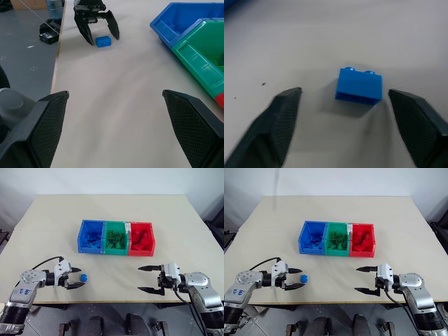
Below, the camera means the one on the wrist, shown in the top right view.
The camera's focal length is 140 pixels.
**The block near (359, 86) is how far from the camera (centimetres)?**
9.4 cm

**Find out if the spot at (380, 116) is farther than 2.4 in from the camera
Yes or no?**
yes

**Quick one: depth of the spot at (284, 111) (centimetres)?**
6.9 cm

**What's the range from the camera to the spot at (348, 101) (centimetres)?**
10.6 cm

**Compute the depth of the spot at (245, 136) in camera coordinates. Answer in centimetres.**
6.0 cm

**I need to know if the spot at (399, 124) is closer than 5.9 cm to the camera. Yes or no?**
no

